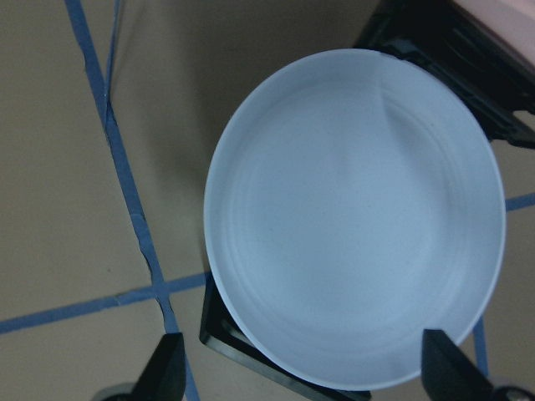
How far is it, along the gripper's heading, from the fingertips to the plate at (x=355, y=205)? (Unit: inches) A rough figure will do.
~4 in.

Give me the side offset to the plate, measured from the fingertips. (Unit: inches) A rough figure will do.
Right by 2 in.

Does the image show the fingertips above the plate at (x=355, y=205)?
No.

